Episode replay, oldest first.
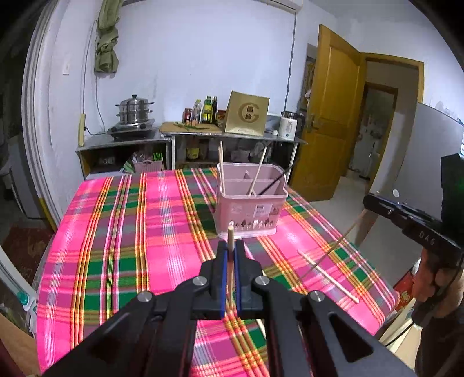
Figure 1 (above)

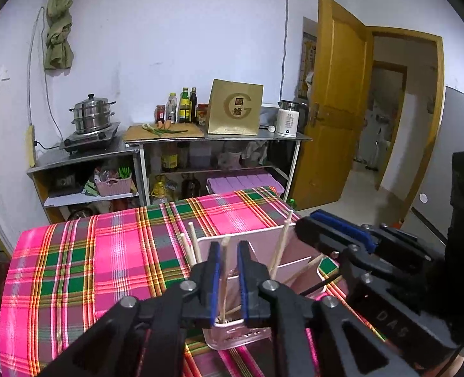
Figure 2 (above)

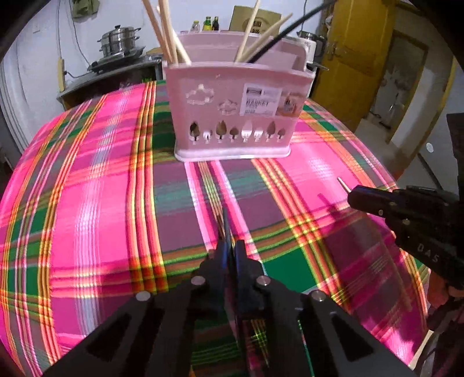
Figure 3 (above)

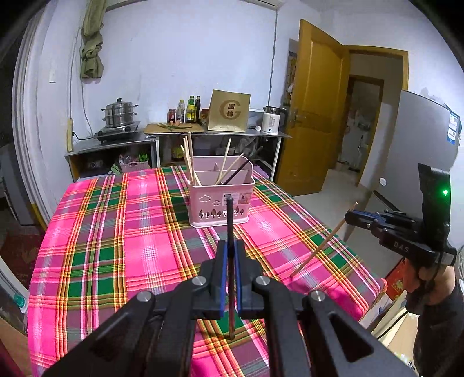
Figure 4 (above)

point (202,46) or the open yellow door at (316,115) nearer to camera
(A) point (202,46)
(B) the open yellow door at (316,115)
(A) point (202,46)

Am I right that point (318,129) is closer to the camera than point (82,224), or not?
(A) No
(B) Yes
(A) No

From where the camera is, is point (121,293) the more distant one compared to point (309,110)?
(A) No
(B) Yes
(A) No

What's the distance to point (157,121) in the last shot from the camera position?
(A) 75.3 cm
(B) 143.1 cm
(B) 143.1 cm

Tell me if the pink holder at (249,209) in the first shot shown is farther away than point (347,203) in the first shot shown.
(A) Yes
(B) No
(B) No

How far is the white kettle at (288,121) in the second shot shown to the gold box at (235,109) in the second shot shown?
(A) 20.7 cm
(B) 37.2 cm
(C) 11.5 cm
(B) 37.2 cm

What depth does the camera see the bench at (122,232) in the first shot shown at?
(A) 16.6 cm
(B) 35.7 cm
(B) 35.7 cm

